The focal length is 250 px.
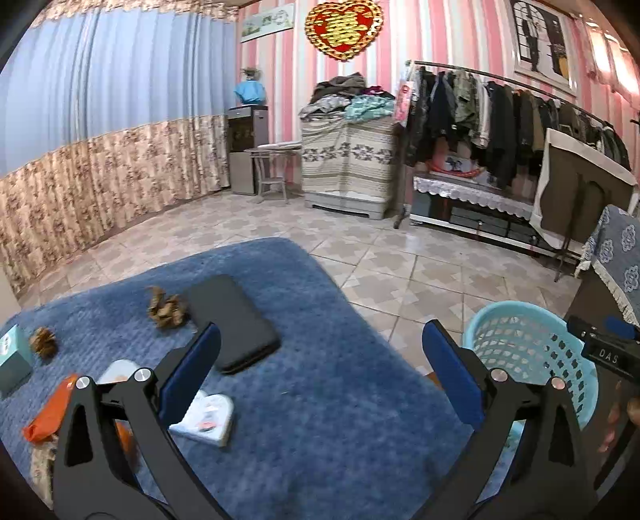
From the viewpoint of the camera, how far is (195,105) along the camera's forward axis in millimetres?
2095

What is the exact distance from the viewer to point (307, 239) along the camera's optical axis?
167.7 centimetres

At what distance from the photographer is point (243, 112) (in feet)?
7.552

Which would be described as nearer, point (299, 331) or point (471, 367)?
point (471, 367)

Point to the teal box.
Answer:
(13,358)

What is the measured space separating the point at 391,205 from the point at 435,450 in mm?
2102

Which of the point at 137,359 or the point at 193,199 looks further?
the point at 193,199

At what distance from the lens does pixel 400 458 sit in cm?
14.3

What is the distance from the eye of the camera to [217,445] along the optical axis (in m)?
0.150

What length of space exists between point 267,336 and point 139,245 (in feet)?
6.341

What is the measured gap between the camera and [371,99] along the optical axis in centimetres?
165.9

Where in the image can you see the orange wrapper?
[49, 412]

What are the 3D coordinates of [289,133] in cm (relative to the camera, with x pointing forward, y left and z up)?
(251.1, 34.1, 135.2)

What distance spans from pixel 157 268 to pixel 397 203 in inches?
79.34

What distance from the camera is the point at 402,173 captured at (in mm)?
1969

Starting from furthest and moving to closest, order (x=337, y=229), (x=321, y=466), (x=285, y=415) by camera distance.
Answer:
(x=337, y=229) → (x=285, y=415) → (x=321, y=466)

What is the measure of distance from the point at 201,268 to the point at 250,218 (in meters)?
1.748

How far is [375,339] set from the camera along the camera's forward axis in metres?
0.271

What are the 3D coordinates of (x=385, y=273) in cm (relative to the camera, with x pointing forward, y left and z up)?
(131.4, -35.3, -10.3)
